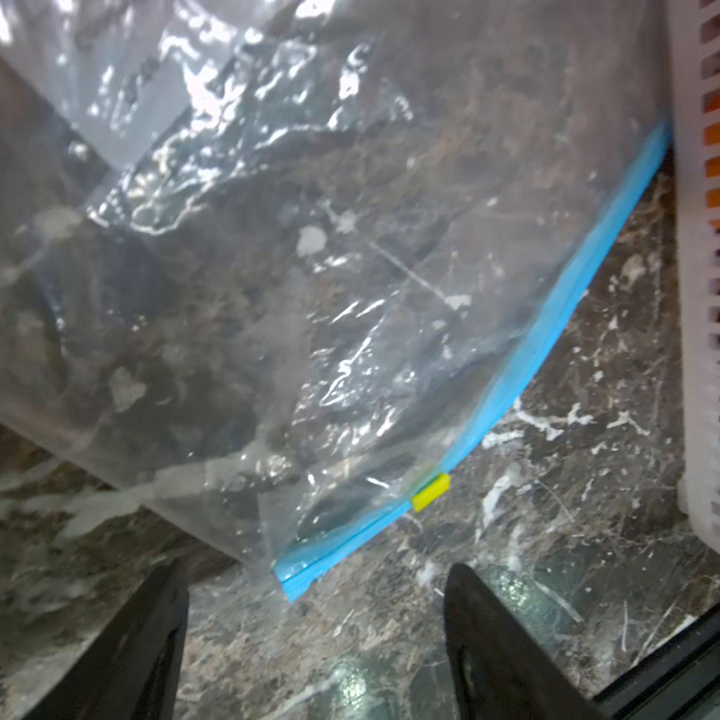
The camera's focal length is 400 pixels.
L/R of the little yellow slider w.r.t. gripper	right
